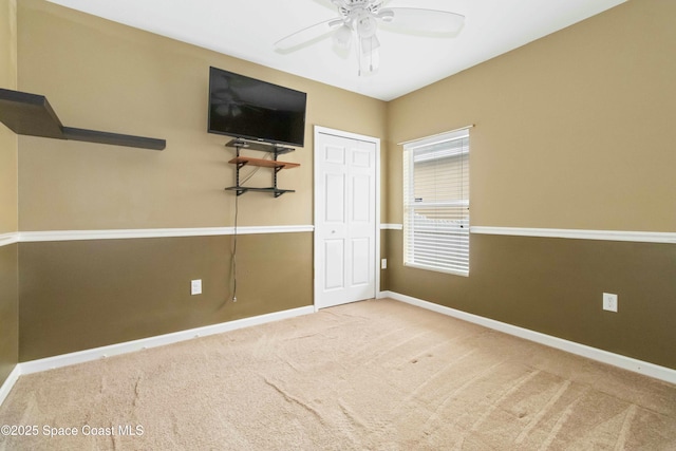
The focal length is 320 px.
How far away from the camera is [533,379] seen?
6.83 ft

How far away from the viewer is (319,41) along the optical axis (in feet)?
8.75

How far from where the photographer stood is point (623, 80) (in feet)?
7.27

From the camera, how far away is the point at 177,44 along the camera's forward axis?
2680 millimetres

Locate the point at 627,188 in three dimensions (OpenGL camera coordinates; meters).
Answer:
(2.02, 0.26, -2.21)

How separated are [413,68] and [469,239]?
181 cm

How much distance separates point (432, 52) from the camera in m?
2.87

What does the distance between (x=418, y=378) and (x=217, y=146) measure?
250cm

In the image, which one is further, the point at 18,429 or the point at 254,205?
the point at 254,205

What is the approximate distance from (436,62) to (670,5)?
1.57 metres

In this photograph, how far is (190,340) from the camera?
271cm

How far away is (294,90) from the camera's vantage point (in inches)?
121

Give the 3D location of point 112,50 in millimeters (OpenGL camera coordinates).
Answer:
(-1718, 1336, -2418)

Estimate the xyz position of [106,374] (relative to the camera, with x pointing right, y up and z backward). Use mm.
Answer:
(-1561, -1003, -2137)

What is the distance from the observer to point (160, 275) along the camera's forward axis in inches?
103

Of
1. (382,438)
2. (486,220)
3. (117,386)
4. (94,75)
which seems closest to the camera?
(382,438)

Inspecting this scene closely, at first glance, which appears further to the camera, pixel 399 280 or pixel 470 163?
pixel 399 280

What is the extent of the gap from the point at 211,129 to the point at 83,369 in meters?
1.98

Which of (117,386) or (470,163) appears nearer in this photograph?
(117,386)

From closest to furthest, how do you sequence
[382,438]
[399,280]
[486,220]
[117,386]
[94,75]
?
[382,438] < [117,386] < [94,75] < [486,220] < [399,280]

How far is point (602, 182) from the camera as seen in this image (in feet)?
7.62

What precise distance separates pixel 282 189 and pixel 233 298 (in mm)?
1140

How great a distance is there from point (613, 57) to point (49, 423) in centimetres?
415
